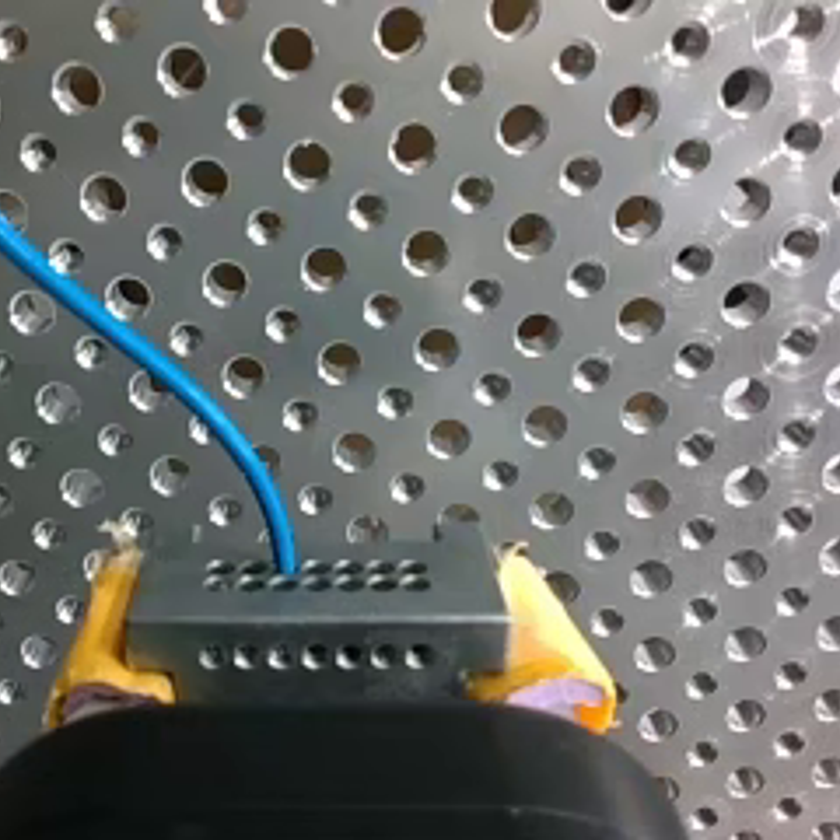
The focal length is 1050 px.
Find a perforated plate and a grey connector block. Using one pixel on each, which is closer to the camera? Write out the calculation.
Perforated plate: at (575, 257), depth ≈ 20.5 cm
Grey connector block: at (372, 628), depth ≈ 10.9 cm
Comparison: 10.9 < 20.5
Answer: grey connector block
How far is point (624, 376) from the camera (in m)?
0.215
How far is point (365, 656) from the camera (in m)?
0.110
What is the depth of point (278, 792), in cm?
7.7
